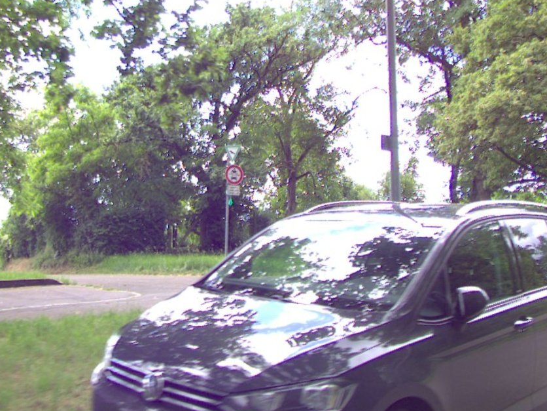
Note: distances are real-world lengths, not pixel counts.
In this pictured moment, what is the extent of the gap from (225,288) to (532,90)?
579 inches

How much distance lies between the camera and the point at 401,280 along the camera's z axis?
3.75 m

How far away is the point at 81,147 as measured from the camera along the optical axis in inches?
1158

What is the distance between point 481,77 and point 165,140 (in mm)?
13647

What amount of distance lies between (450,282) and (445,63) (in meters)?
32.8

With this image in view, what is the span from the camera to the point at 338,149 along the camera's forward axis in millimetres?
35941

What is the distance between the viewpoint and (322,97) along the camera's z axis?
119 ft

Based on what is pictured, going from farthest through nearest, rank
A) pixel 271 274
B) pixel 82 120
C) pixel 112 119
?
pixel 112 119, pixel 82 120, pixel 271 274

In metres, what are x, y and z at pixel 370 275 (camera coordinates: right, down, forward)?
(0.71, 0.51, 5.17)

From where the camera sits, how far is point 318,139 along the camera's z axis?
1363 inches

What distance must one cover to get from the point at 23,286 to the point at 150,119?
12.7 meters

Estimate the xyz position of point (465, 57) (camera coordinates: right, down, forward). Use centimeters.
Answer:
(541, -412, 2040)

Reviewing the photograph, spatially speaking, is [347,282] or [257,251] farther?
[347,282]

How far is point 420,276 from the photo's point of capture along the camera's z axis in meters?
3.63

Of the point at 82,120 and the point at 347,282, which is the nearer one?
the point at 347,282

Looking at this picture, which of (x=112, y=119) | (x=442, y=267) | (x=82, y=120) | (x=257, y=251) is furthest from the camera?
(x=112, y=119)

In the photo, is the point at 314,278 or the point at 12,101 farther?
the point at 12,101

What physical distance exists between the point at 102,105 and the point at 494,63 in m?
17.2

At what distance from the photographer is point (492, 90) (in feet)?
57.4

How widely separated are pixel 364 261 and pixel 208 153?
2306 cm

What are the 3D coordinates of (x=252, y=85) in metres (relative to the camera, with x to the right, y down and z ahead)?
(-0.94, -4.90, 28.20)

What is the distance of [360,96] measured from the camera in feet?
123

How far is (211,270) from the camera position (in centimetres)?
441
